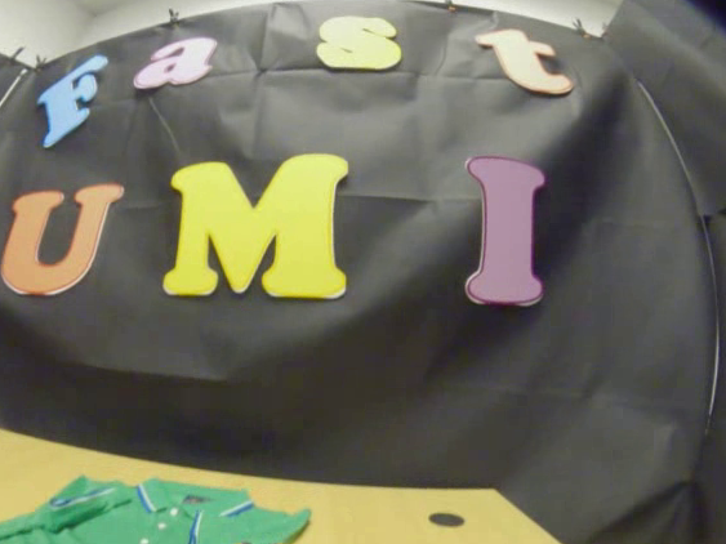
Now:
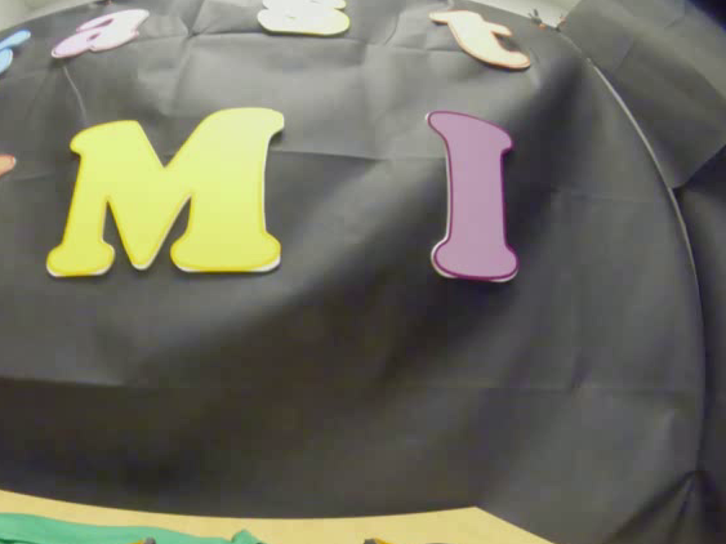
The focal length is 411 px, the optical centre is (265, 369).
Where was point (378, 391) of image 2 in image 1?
[419, 391]
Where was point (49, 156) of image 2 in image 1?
[152, 189]
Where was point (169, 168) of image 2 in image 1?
[257, 209]
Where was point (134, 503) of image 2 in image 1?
[223, 467]
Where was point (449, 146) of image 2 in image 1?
[485, 190]
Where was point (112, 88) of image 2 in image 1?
[199, 126]
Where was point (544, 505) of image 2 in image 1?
[552, 496]
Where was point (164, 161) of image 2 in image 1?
[252, 203]
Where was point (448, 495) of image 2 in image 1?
[473, 477]
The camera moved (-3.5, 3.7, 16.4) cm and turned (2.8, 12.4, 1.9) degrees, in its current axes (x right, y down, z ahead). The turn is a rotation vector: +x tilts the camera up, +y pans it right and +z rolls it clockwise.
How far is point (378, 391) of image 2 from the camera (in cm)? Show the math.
Same point in image 1: (419, 391)
Lens distortion: too large to triangulate
Depth by eye ~ 51.9 cm
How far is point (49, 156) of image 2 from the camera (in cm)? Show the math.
Same point in image 1: (152, 189)
Lens distortion: too large to triangulate
Depth by eye ~ 52.8 cm
